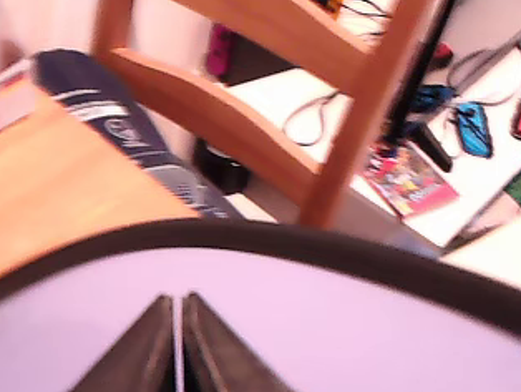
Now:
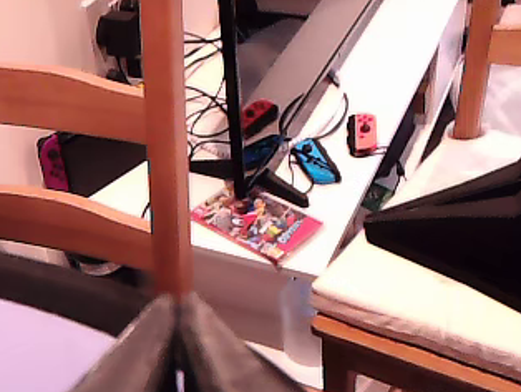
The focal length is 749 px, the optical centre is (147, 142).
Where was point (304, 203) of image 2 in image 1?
[447, 167]
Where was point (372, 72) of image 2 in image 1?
out of view
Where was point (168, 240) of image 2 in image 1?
[332, 186]
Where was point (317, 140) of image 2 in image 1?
[483, 106]
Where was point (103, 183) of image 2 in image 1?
[256, 73]
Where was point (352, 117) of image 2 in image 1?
out of view
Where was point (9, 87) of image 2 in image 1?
out of view
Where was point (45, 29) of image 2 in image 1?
out of view
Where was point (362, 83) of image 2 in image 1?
out of view
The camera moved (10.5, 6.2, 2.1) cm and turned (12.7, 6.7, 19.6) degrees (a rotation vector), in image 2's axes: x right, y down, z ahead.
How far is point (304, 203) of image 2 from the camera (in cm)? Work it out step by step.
Same point in image 1: (447, 167)
Lens distortion: small
With the camera's turn undone = (447, 167) rotated by (-12.7, -6.7, -19.6) degrees = (374, 243)
Parallax in x = 374 - 304 = 70 px
Pixels from centre = 374 - 147 = 227 px
Depth = (focal length × move right - pixels from centre × move ahead) / parallax = (749 × 10.5 - 227 × 2.1) / 70 = (7864.5 - 476.7) / 70 = 7387.8 / 70 = 105.5 cm
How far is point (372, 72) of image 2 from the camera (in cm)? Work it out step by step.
Same point in image 1: out of view, so can't triangulate
Estimated depth ≈ 138.9 cm
